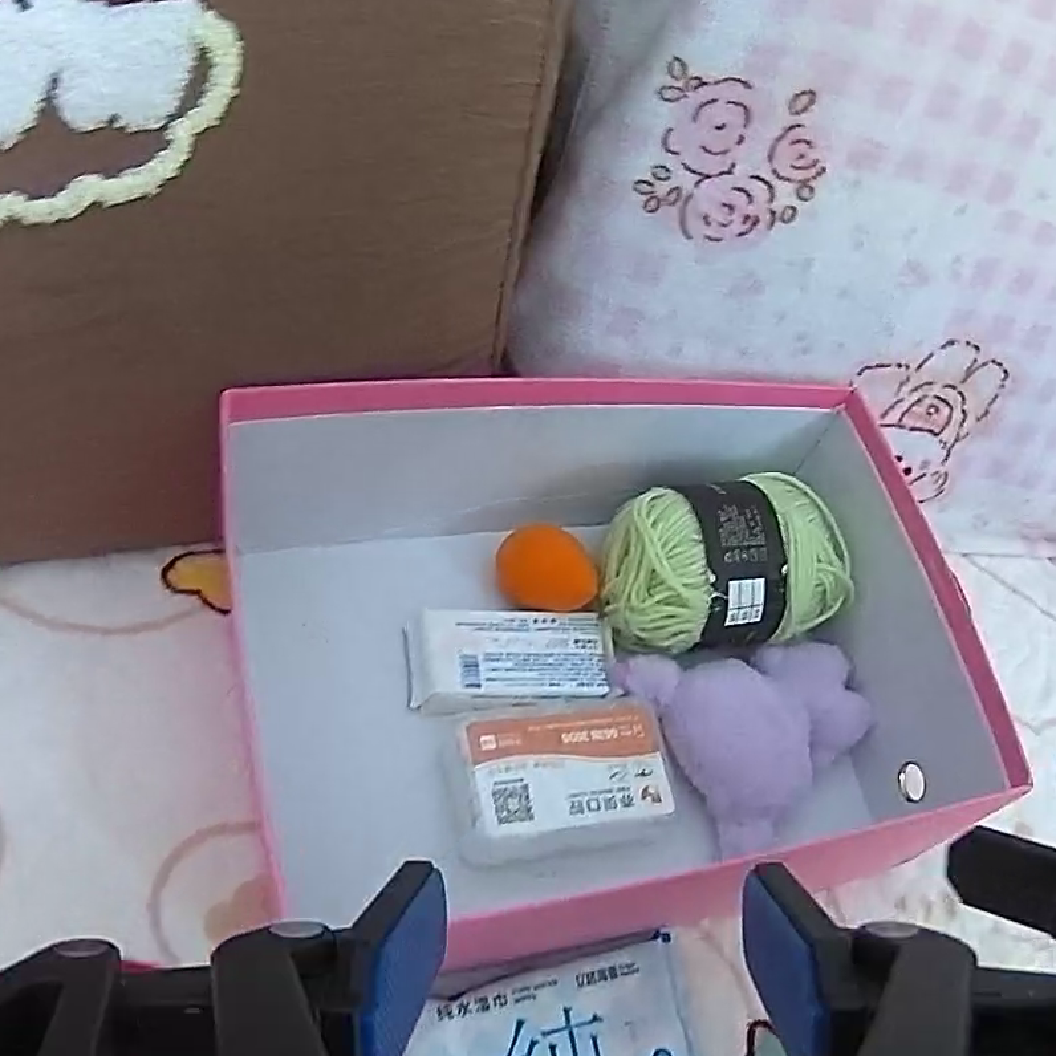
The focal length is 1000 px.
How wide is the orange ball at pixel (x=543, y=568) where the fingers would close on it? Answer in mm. roughly 46 mm
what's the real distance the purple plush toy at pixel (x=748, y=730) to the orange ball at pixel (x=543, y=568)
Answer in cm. roughly 11.7 cm
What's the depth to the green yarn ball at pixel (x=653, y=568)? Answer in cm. roughly 42.4 cm
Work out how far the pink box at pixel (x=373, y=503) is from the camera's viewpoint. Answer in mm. roughly 441 mm
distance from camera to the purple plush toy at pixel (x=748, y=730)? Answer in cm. roughly 43.6 cm
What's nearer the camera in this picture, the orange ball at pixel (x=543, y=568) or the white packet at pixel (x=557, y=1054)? the white packet
